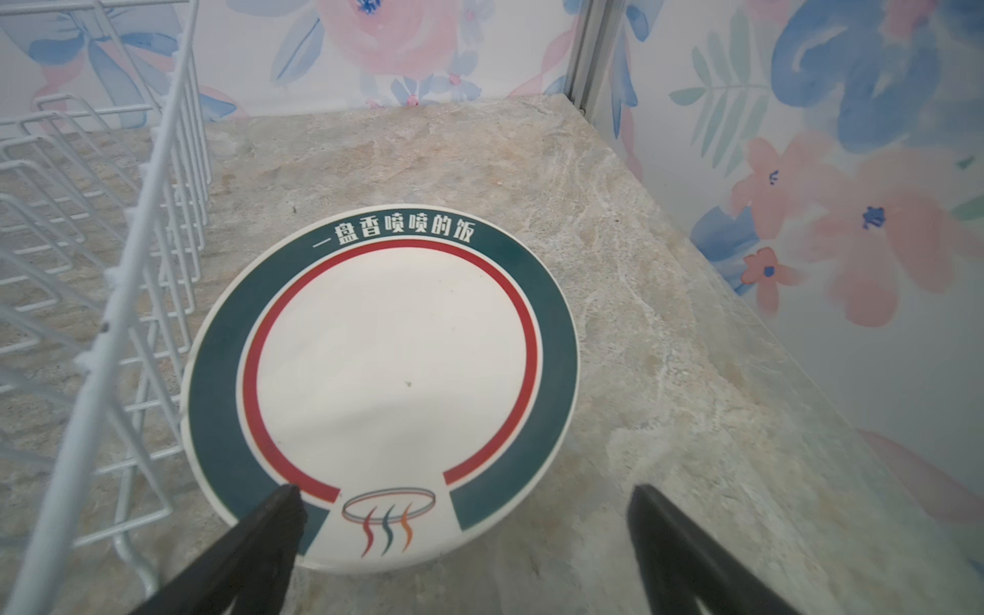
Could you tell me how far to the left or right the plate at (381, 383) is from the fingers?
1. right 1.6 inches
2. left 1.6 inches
2
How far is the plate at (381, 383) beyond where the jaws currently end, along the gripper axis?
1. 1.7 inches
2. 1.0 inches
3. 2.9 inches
3
